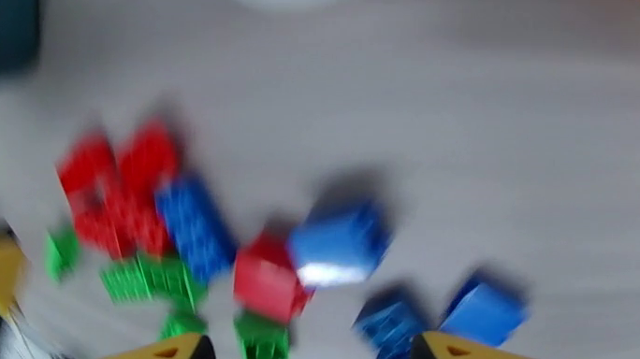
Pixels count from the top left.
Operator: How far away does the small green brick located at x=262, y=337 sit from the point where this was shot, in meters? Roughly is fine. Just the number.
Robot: 0.24
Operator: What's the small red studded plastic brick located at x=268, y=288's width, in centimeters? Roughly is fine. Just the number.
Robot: 5
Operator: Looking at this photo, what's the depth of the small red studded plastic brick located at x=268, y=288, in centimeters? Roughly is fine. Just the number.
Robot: 21
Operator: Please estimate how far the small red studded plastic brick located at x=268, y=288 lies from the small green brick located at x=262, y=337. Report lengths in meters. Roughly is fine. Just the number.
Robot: 0.05
